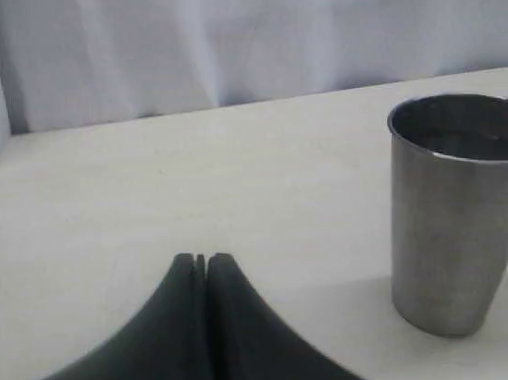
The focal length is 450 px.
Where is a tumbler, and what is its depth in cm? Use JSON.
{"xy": [448, 215], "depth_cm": 25.5}
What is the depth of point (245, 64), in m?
0.659
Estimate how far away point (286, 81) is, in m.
0.678
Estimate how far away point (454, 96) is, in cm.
30.2
